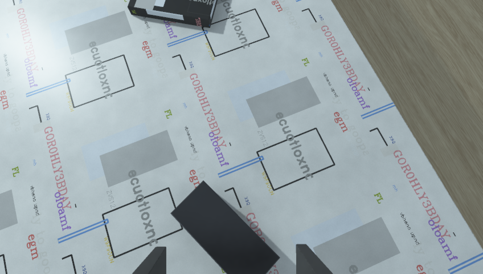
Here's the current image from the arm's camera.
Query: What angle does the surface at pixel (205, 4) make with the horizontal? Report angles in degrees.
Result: roughly 0°
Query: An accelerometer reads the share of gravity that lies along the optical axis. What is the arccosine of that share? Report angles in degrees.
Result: roughly 17°
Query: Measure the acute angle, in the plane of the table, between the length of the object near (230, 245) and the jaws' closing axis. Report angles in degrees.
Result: roughly 45°
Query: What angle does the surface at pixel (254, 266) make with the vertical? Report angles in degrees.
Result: roughly 90°
